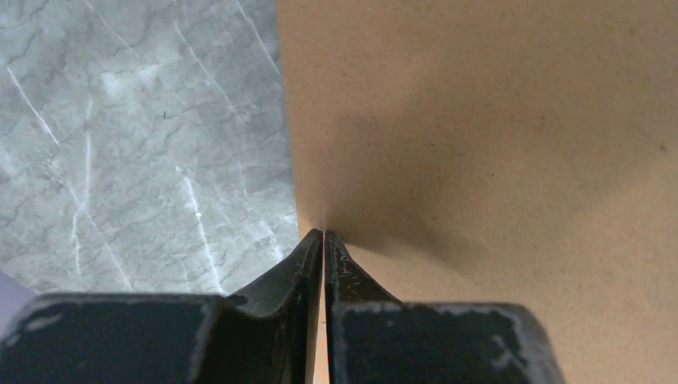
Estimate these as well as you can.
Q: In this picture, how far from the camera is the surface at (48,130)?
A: 136 mm.
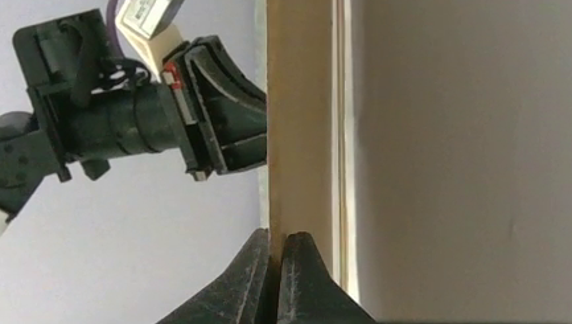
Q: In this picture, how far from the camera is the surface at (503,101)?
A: 255 mm.
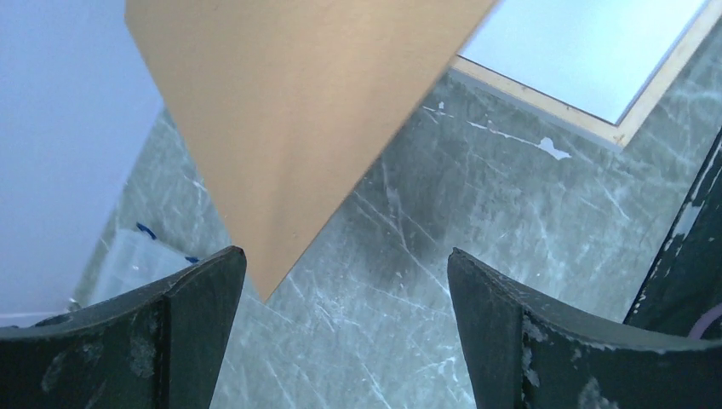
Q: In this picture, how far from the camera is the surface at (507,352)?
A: 88 mm.
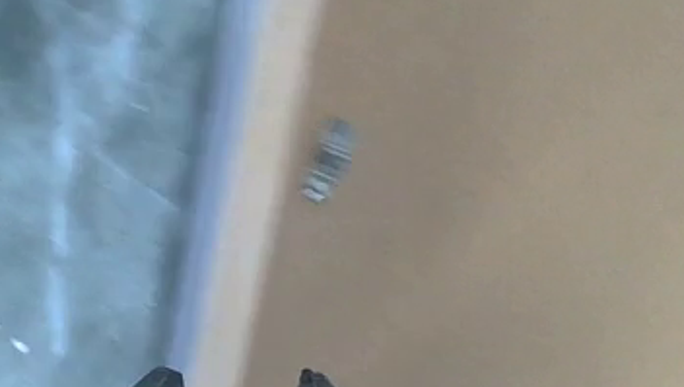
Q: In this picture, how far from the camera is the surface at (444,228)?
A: 254 mm.
